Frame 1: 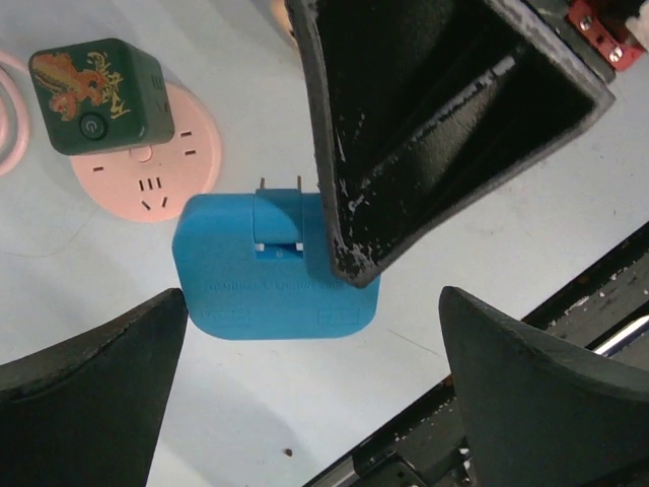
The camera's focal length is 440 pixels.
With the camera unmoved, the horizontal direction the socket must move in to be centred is right.
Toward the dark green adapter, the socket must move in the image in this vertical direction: up.
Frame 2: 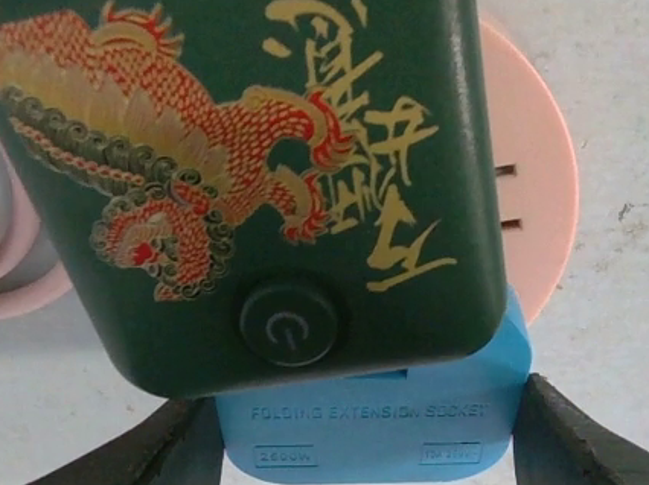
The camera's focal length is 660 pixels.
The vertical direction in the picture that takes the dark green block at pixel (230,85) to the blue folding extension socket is down.
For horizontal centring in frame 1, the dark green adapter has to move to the right.
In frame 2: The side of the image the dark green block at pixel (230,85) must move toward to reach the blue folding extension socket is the right.
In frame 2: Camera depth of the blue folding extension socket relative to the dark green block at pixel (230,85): farther.
